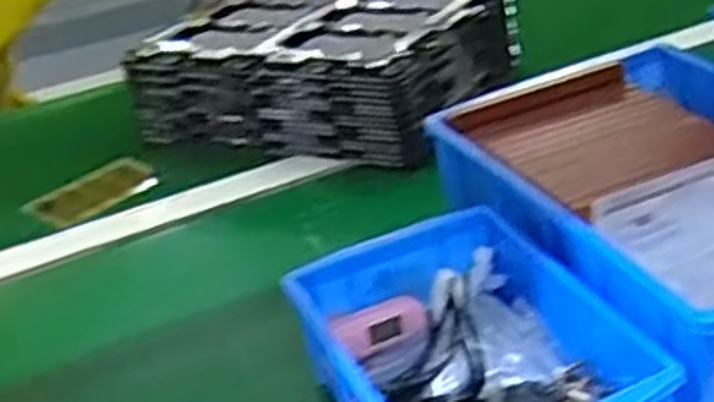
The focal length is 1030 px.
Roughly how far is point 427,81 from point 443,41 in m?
0.035

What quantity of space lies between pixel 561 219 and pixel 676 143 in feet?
0.452

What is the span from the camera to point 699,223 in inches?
21.01

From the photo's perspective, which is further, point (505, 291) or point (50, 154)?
point (50, 154)

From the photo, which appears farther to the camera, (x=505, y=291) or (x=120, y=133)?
(x=120, y=133)

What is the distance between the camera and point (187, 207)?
0.885 metres

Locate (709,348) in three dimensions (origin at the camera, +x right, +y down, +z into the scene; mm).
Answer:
(169, 71, 482)

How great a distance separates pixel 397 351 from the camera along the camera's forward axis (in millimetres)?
589

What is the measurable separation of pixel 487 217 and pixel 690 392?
17.0 centimetres

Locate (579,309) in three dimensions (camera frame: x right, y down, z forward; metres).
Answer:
(0.120, 0.059, 0.552)

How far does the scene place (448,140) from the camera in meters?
0.670

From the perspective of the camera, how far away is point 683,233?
528 millimetres

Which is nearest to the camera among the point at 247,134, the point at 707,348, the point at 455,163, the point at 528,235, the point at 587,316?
the point at 707,348

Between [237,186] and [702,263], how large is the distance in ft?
1.518

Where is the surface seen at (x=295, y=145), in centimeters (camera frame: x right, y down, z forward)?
(-5.0, -4.6, 86.7)

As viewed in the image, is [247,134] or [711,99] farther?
[247,134]

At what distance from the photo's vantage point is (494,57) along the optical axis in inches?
38.21

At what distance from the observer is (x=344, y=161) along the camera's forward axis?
33.71 inches

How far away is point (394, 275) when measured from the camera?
618 millimetres

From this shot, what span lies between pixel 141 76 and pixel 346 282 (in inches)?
15.70

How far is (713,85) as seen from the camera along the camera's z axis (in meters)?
0.709

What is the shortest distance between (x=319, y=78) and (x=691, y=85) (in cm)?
28.6

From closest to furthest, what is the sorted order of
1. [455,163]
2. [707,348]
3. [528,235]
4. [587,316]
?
[707,348] < [587,316] < [528,235] < [455,163]
